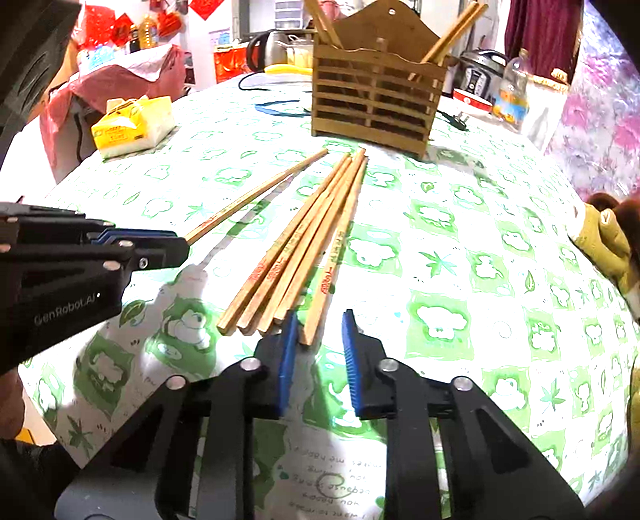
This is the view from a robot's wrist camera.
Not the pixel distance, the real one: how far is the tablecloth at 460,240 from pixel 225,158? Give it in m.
0.237
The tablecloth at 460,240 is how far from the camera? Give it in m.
0.171
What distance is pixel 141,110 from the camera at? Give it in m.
0.219
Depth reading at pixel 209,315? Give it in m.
0.124
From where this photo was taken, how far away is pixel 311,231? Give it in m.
0.164
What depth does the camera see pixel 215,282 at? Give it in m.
0.138
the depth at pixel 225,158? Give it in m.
0.232
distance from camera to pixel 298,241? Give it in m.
0.158
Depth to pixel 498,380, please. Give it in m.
0.100
